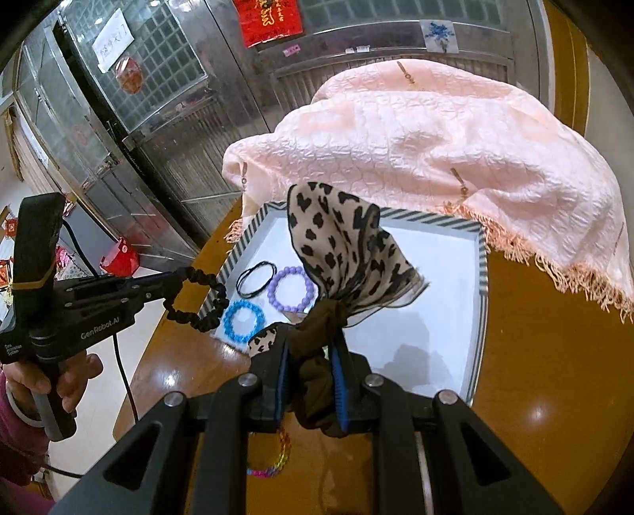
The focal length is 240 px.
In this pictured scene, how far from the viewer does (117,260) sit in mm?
1965

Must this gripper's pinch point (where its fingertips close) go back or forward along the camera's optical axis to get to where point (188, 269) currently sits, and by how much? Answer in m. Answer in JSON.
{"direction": "forward", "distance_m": 0.081}

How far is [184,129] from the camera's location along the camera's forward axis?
2.457 ft

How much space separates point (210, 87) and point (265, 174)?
50.3 centimetres

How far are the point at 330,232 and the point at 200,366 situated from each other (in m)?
0.291

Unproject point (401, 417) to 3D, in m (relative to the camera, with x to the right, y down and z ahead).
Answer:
(0.027, 0.041, 0.055)

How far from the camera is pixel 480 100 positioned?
0.249 m

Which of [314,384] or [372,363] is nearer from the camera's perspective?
[314,384]

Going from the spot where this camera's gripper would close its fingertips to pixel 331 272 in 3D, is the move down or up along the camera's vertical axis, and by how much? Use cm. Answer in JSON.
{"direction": "up", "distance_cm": 3.6}

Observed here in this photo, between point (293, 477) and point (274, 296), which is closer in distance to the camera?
point (293, 477)

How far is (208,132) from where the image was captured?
0.737 m

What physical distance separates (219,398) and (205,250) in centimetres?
42.4

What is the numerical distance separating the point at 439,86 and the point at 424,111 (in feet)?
0.360

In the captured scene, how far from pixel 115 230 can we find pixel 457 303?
300.3cm

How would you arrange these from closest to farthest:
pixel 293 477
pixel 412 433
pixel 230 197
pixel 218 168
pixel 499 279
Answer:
pixel 412 433 < pixel 293 477 < pixel 499 279 < pixel 218 168 < pixel 230 197

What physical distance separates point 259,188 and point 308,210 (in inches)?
12.36

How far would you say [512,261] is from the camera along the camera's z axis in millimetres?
237

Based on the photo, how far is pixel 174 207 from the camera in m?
1.251

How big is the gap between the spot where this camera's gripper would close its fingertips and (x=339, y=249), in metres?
0.054

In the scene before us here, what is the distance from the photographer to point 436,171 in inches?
11.77

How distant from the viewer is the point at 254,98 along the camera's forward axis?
22.69 inches

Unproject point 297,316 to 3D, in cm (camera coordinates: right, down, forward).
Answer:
(-1.0, 5.5, 28.8)

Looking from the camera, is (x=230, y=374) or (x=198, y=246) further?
(x=198, y=246)

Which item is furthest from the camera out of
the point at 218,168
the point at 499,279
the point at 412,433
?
the point at 218,168

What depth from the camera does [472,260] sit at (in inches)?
10.02

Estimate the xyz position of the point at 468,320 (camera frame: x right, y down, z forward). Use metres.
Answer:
(0.178, 0.054, 0.220)

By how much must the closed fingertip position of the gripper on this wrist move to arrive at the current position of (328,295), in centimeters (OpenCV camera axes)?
(0.9, -2.5, -1.5)
